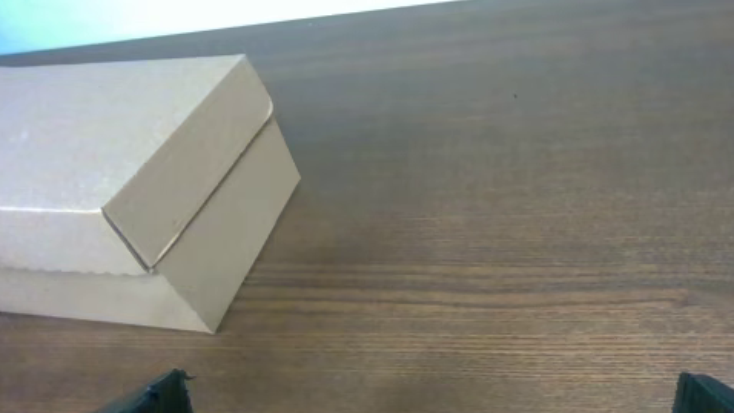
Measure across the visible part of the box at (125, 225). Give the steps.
Actual size: about 15.7 cm
Opposite edges: (125, 63), (125, 321)
Apparent size = 321 - 63 = 258 px
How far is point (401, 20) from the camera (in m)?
0.55
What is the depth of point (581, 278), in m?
0.27
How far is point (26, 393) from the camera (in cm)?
27.0
